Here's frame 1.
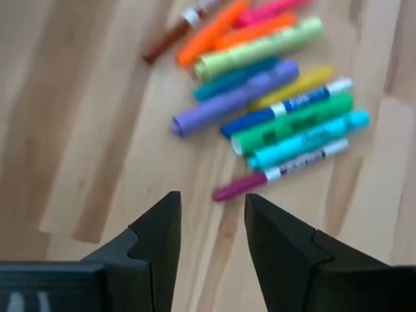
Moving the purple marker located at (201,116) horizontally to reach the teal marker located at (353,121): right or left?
right

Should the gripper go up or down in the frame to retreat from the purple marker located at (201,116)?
down

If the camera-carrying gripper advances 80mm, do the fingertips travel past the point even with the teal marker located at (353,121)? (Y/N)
N

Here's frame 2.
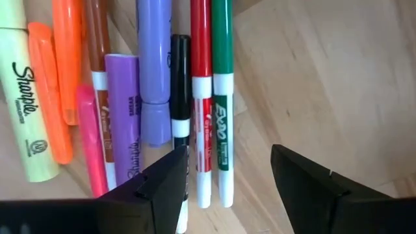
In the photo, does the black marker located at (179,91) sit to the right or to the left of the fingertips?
left

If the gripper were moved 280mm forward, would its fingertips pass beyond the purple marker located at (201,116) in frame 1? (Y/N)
Y

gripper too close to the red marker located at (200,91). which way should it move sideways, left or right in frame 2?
right

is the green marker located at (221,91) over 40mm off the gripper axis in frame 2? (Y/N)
N

